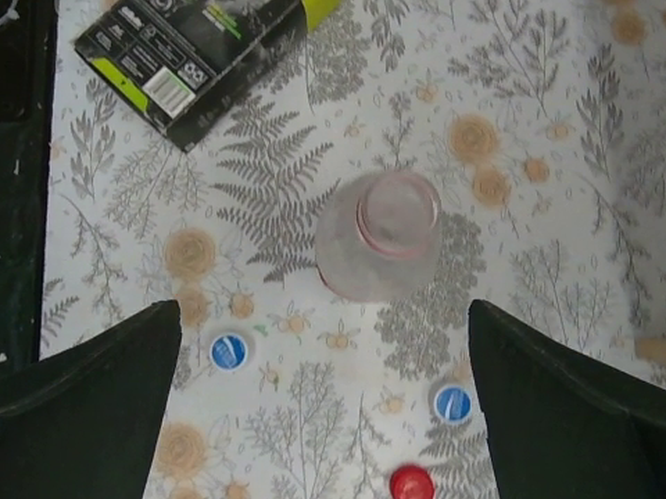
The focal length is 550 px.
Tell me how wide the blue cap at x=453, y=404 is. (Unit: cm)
2.7 cm
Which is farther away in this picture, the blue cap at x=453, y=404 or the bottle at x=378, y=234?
The blue cap
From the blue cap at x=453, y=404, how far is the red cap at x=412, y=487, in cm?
6.7 cm
